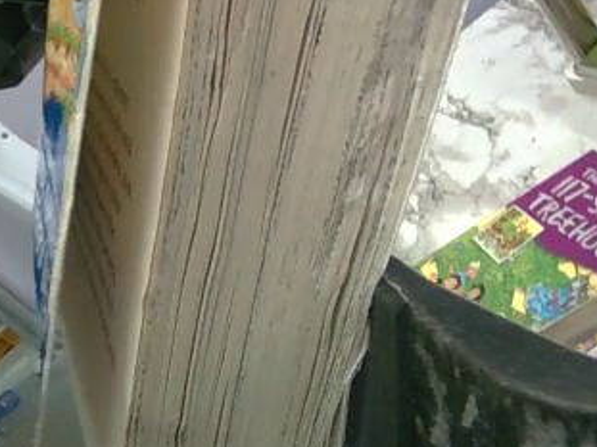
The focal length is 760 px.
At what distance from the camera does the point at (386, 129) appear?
10.0 centimeters from the camera.
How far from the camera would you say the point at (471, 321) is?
Maybe 9.8 centimeters.
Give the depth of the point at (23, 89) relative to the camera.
Estimated at 76.5 centimeters.
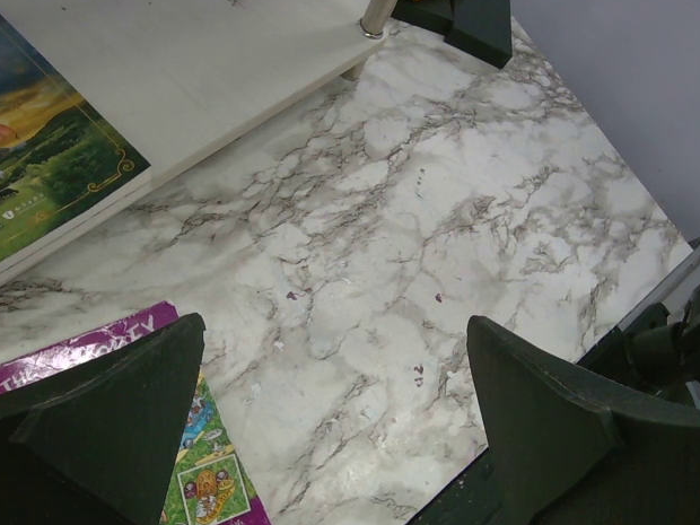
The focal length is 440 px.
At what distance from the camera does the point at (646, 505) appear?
6.1 centimeters from the camera.
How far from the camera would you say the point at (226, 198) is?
Maybe 41.0 centimeters.
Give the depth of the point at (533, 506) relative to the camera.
Estimated at 9.5 centimeters.
